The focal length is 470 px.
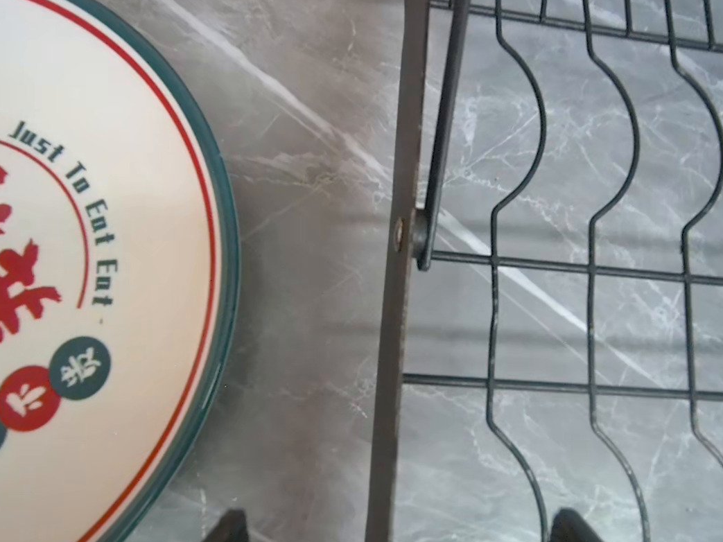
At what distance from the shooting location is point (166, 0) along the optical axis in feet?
0.631

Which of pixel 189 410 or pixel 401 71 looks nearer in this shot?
pixel 189 410

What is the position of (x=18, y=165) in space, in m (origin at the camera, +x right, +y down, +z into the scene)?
(-0.116, -0.034, 0.171)

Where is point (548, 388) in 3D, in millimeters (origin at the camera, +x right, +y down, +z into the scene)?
(69, 40, 166)

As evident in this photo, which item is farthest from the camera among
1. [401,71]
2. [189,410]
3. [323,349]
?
[401,71]

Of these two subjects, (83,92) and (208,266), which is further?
(83,92)

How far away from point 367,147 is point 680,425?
0.155 m

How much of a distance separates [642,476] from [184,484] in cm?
16.0

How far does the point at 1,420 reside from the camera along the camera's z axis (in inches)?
6.06

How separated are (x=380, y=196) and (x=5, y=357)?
0.132 meters

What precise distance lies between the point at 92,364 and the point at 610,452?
0.180 metres

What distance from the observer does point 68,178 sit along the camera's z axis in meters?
0.170

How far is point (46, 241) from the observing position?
6.53 inches

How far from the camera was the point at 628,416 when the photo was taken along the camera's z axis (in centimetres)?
16.5

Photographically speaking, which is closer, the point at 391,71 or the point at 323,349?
the point at 323,349

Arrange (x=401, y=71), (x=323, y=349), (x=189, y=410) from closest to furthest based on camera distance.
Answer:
1. (x=189, y=410)
2. (x=323, y=349)
3. (x=401, y=71)

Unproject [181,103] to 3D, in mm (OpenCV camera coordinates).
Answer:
(-58, -51, 159)

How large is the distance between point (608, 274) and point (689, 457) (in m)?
0.070

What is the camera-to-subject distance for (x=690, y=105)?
0.626 feet

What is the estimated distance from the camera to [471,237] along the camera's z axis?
0.580 feet

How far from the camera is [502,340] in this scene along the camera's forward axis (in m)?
0.169

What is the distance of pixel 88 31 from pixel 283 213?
0.083 m

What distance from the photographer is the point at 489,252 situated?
175 millimetres
